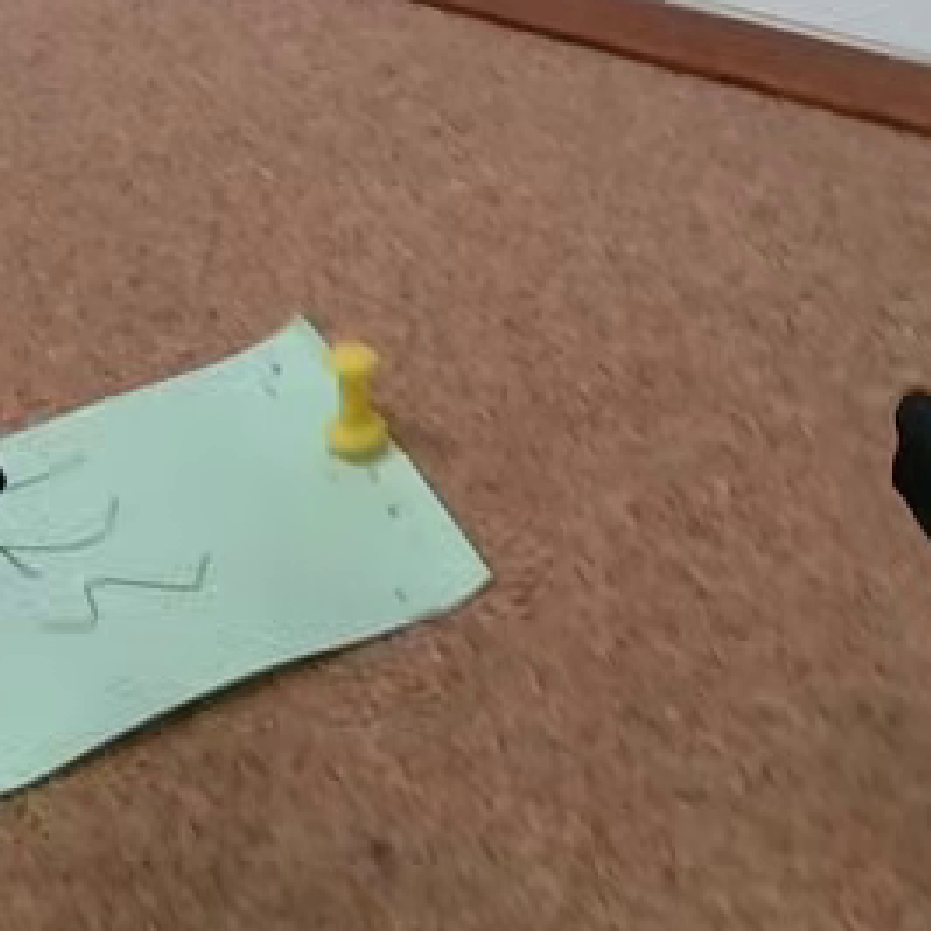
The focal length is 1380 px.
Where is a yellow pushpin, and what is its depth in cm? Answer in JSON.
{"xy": [362, 397], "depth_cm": 17.0}
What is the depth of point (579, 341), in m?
0.186
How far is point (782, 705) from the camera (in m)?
0.142
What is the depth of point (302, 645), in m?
0.152
